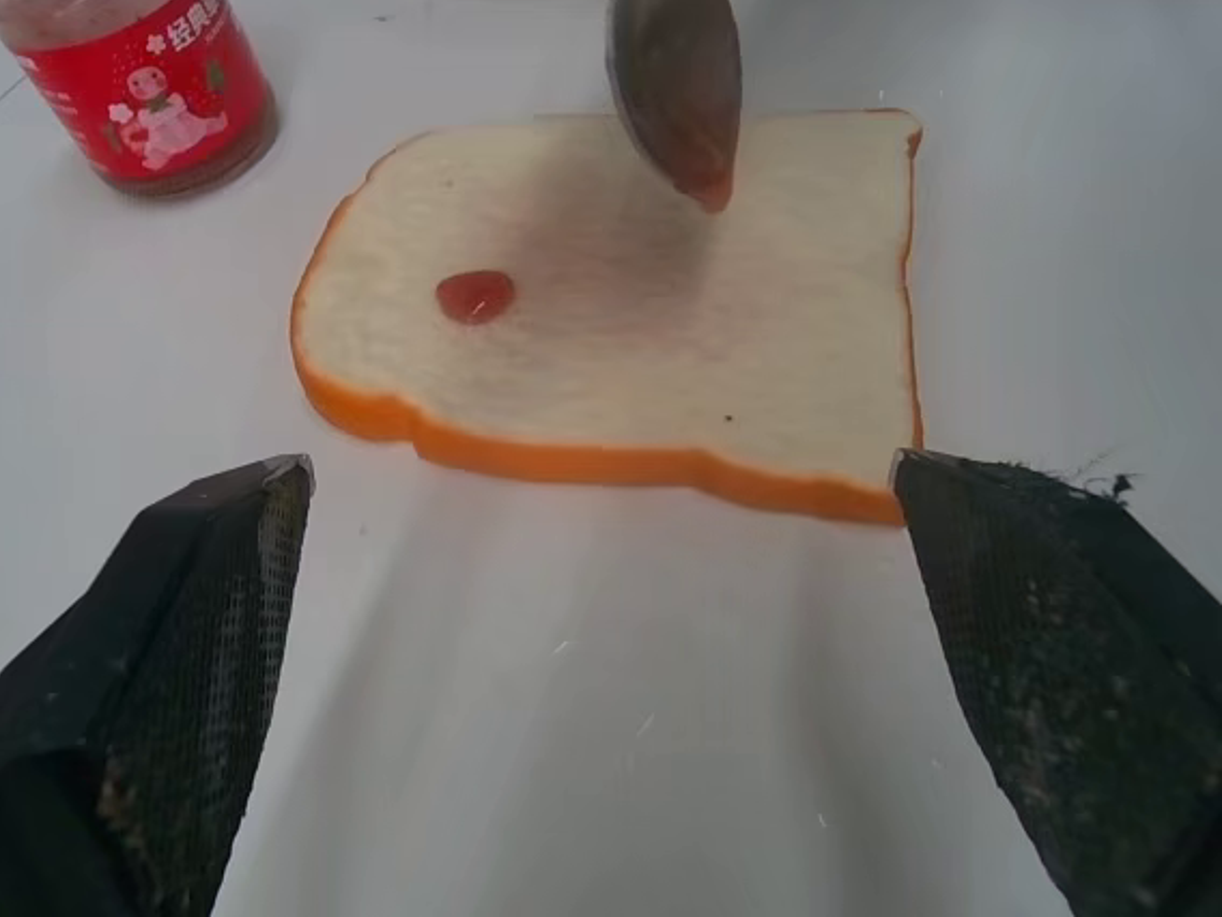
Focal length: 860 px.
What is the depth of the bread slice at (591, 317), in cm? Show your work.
Actual size ≈ 13.5 cm
Edge pixels: (293, 317), (908, 317)
Apparent size = 908 - 293 = 615 px
Distance from the camera = focal length * actual size / apparent size = 860 * 13.5 / 615 = 18.9 cm
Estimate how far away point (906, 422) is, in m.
0.159
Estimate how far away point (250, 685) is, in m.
0.080
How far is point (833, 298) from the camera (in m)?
0.182
